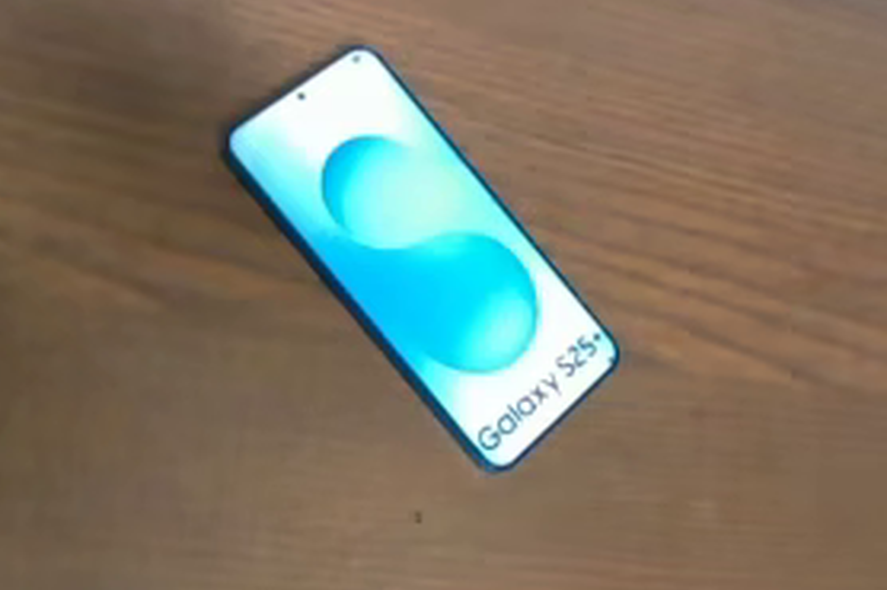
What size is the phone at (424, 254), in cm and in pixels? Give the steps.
Physical size: about 15.6 cm
Endpoints: (288, 92), (560, 417)
Apparent size = sqrt((560 - 288)^2 + (417 - 92)^2) = 424 px
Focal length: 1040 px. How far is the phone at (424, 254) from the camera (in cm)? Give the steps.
Distance = focal length * physical size / apparent size = 1040 * 15.6 / 424 = 38.3 cm
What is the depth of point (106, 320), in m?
0.344
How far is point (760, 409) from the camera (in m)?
0.422
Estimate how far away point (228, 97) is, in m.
0.379
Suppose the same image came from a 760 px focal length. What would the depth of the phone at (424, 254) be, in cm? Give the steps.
Distance = focal length * physical size / apparent size = 760 * 15.6 / 424 = 28.0 cm
